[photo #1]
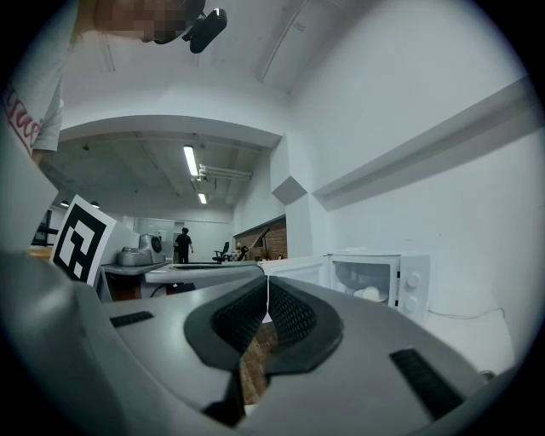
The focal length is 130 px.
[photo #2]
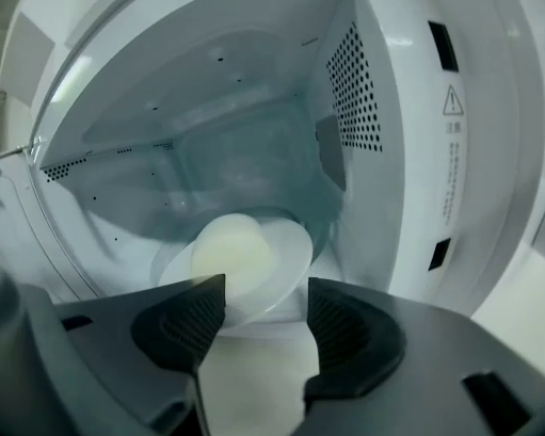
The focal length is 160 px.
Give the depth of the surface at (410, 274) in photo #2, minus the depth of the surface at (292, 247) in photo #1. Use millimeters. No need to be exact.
-1135mm
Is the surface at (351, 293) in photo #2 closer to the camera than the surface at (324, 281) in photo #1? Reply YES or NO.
YES
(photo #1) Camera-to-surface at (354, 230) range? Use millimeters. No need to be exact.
822mm
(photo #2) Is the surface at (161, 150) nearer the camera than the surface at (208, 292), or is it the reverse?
the surface at (208, 292)
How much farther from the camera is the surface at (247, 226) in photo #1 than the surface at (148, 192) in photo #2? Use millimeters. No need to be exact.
3132mm
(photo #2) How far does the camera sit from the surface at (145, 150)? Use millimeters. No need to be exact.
229mm
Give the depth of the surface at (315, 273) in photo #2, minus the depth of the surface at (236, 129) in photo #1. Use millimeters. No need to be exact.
-959mm
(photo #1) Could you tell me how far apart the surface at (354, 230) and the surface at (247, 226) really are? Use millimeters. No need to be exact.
2850mm
